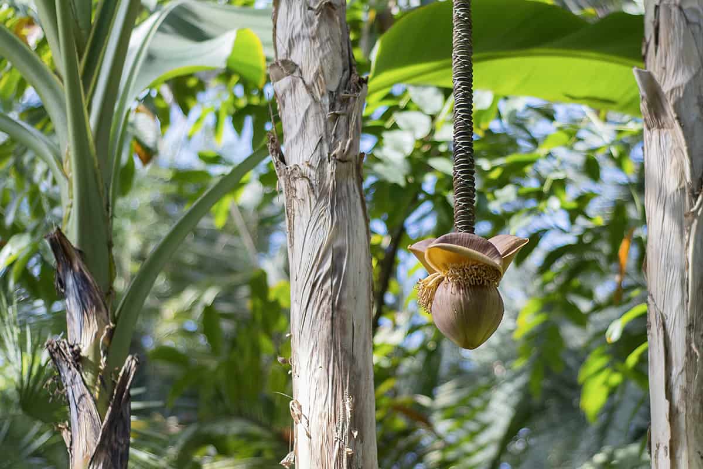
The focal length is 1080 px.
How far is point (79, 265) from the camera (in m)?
1.96
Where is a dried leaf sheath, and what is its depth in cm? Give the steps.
Position in the image: (81, 304)
Edges: (60, 230), (94, 386)
Size in pixels = sqrt((94 - 60)**2 + (386 - 230)**2) = 160 px
Physical size ~ 29.0 cm
Distance = focal length * physical size / size in pixels = 1080 * 29.0 / 160 = 195.8 cm
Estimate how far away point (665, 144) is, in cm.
193.9
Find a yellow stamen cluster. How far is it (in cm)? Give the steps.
Position in the image: (457, 278)
Edges: (417, 292), (496, 268)
Size in pixels = sqrt((496 - 417)**2 + (292 - 268)**2) = 83 px
Physical size ~ 11.5 cm
Distance = focal length * physical size / size in pixels = 1080 * 11.5 / 83 = 149.6 cm
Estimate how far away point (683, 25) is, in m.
1.97
